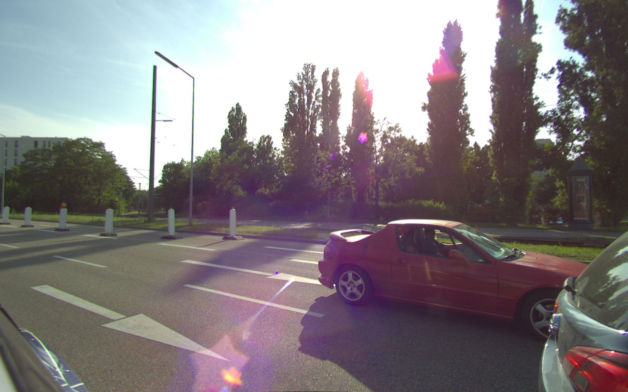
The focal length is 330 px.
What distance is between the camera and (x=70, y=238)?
1479 cm

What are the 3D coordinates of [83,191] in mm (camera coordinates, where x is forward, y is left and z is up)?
(57820, 39955, 560)

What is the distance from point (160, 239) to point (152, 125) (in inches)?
435

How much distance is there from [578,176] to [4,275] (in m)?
32.3

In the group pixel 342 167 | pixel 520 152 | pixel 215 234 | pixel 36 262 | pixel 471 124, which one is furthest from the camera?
pixel 471 124

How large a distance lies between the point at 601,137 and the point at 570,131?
13.2 ft

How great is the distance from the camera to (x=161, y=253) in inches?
396

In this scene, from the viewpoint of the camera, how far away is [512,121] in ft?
120

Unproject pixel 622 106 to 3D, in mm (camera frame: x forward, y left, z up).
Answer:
(30584, -29336, 8066)

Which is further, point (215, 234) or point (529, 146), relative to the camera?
point (529, 146)

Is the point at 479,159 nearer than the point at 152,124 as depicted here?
No

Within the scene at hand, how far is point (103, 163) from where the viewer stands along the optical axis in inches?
2288

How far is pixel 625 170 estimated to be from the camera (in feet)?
92.9

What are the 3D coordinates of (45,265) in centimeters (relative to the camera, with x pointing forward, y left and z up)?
(824, 666, -172)

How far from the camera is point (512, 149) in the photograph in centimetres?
3721

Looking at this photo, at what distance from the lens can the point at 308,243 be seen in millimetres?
11904

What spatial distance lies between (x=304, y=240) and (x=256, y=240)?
2203mm

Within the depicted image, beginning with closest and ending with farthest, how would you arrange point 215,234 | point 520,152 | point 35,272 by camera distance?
point 35,272
point 215,234
point 520,152

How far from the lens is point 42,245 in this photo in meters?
12.0

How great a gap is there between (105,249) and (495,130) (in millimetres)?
40246

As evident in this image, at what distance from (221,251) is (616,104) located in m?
35.6

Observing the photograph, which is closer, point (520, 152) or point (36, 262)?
point (36, 262)

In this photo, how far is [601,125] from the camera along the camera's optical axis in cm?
2762
